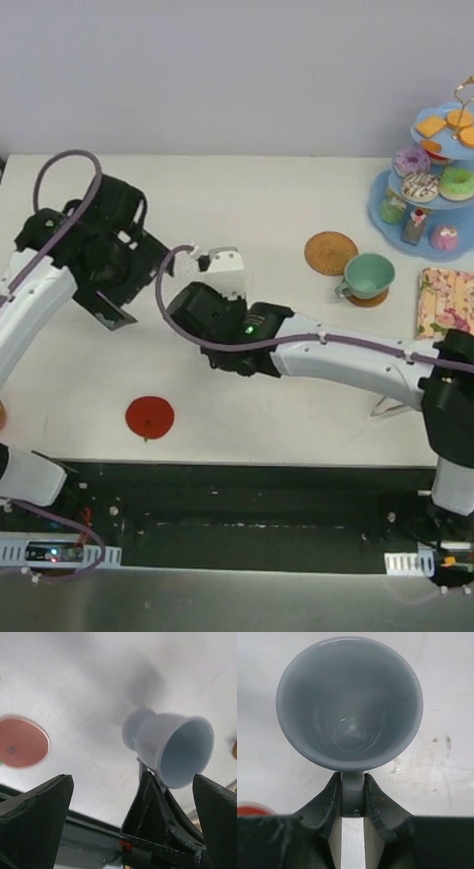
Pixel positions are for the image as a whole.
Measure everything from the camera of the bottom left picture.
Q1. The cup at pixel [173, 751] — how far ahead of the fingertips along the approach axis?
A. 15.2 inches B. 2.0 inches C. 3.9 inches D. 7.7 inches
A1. C.

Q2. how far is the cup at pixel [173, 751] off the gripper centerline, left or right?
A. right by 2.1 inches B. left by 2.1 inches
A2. A.

